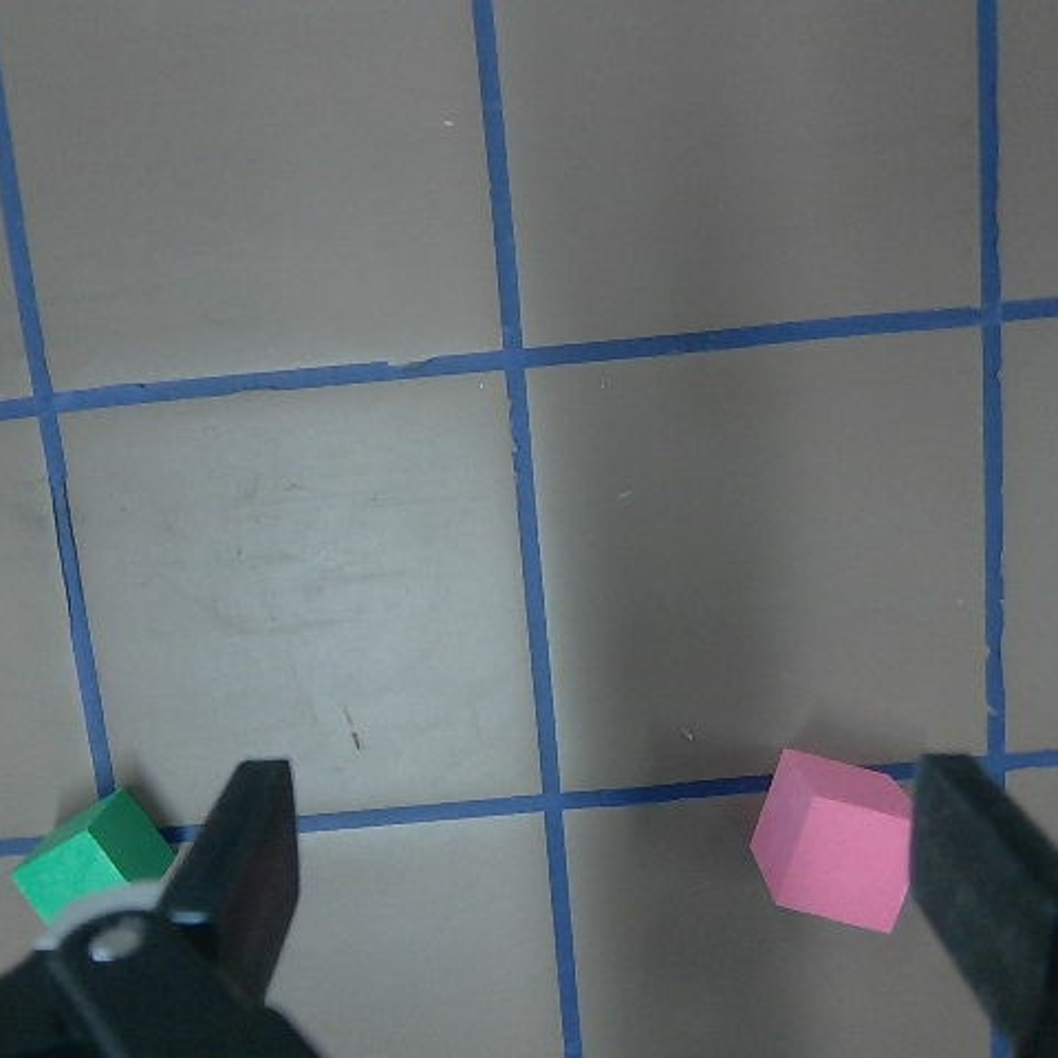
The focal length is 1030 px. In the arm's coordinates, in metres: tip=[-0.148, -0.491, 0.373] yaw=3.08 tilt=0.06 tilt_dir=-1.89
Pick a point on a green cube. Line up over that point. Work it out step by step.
Green cube: at (91, 858)
Where the gripper would land: (557, 496)
Error right in the image ≈ -0.234 m
Error up in the image ≈ -0.173 m
Image right, in the arm's axes = (cos(yaw), sin(yaw)) = (cos(3.08), sin(3.08)) = (-0.998, 0.062)
Image up, in the arm's axes = (-sin(yaw), cos(yaw)) = (-0.062, -0.998)
Move = error right × image right + error up × image up = -0.234 × (-0.998, 0.062) + (-0.173) × (-0.062, -0.998) = (0.244, 0.158) m
Goal = tip + move = (-0.148, -0.491) + (0.244, 0.158) = (0.096, -0.333) m
Length of the move = √(0.244² + 0.158²) = 0.291 m
Already lined up (within 0.02 m)? 0.291 ≥ 0.02, so no
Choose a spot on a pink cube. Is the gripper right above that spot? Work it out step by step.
Pink cube: at (836, 838)
Where the gripper would land: (557, 496)
Error right in the image ≈ 0.130 m
Error up in the image ≈ -0.159 m
Image right, in the arm's axes = (cos(yaw), sin(yaw)) = (cos(3.08), sin(3.08)) = (-0.998, 0.062)
Image up, in the arm's axes = (-sin(yaw), cos(yaw)) = (-0.062, -0.998)
Move = error right × image right + error up × image up = 0.130 × (-0.998, 0.062) + (-0.159) × (-0.062, -0.998) = (-0.120, 0.167) m
Goal = tip + move = (-0.148, -0.491) + (-0.120, 0.167) = (-0.268, -0.324) m
Length of the move = √((-0.120)² + 0.167²) = 0.206 m
Lined up (within 0.02 m)? 0.206 ≥ 0.02, so no
